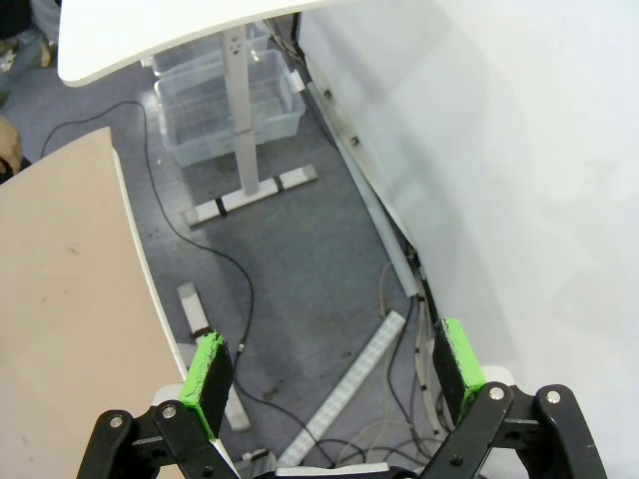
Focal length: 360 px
camera to the spot at pixel 187,164 distance pls
About 4.2 feet from the camera.
Tell me which of the spot at pixel 235,171 and the spot at pixel 56,439 sits nearer to the lens.
The spot at pixel 56,439, it seems.
Please estimate how far the spot at pixel 416,367 lies from the spot at pixel 129,384.
Roughly 3.6 feet in a straight line.
The spot at pixel 129,384 and the spot at pixel 416,367: which is further from the camera?
Looks like the spot at pixel 416,367.
How far do you reckon the spot at pixel 56,439 is from the spot at pixel 283,62?
Just about 4.5 feet.
